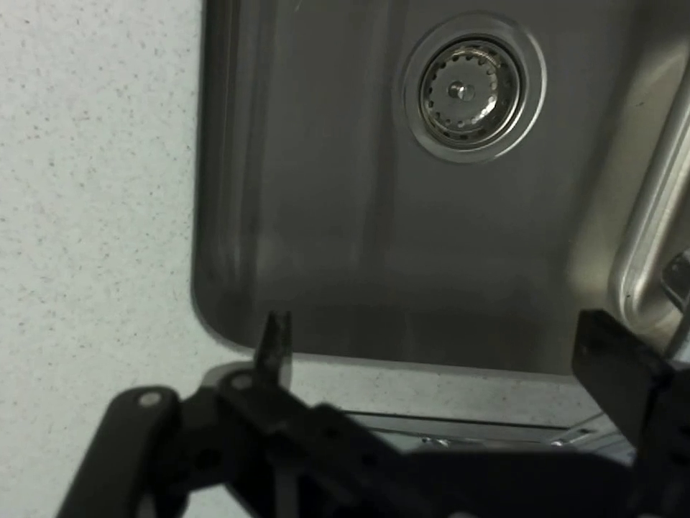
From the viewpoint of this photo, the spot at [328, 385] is 0.336 metres away.
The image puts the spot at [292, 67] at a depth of 0.408 metres.
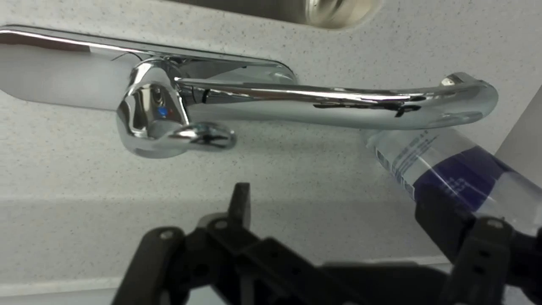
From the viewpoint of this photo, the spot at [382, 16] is 0.294 metres away.
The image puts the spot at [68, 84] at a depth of 0.254 metres.
